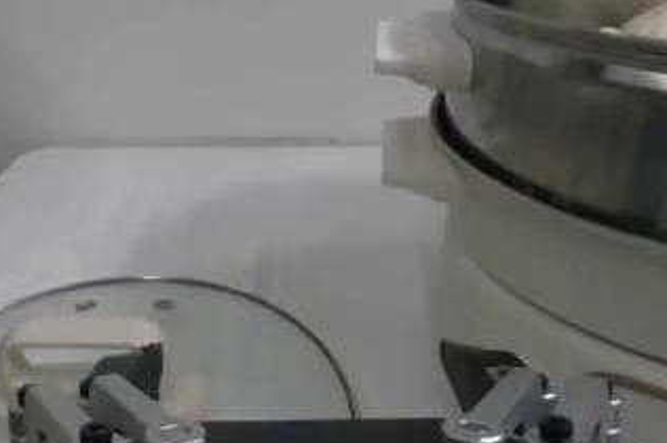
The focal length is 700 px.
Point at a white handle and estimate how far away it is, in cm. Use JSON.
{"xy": [423, 51], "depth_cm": 32.9}
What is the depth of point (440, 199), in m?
0.360
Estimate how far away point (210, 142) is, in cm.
74.6
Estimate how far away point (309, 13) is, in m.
0.677
